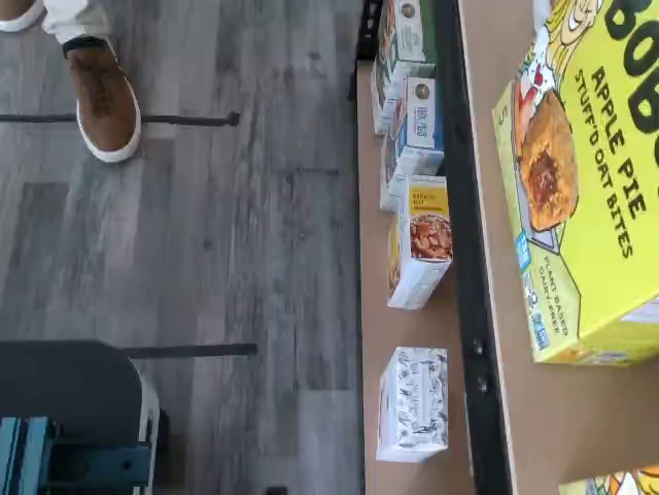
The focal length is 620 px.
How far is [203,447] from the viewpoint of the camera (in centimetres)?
96.4

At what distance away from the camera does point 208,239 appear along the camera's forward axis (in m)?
1.087

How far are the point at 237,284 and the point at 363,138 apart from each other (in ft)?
1.133

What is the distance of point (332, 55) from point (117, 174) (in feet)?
1.597

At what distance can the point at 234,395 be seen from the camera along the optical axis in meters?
0.990

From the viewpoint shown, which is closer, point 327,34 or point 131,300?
point 131,300

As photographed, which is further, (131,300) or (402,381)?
(131,300)

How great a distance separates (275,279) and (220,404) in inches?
8.79

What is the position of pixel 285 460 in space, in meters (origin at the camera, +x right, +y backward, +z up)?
(-0.081, -0.957, -0.309)

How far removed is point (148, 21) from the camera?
1283 millimetres

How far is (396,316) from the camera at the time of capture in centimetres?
98.8

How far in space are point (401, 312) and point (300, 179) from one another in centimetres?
32.4

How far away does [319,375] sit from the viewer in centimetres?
100.6

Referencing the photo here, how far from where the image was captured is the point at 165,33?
50.06 inches

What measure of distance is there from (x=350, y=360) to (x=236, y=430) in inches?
8.33

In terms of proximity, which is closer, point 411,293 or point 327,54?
point 411,293

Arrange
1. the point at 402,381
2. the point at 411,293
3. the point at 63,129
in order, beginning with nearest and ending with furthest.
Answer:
the point at 402,381 < the point at 411,293 < the point at 63,129

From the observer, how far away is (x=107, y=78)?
115.0cm

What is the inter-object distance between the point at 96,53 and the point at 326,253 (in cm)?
57.1

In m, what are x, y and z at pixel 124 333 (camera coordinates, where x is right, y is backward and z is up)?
(-0.351, -1.021, -0.122)

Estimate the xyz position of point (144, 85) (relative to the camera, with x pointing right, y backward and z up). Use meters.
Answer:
(-0.376, -1.213, 0.337)

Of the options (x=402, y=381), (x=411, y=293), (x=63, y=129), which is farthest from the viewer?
(x=63, y=129)

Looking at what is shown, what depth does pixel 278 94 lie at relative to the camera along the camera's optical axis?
121.9cm
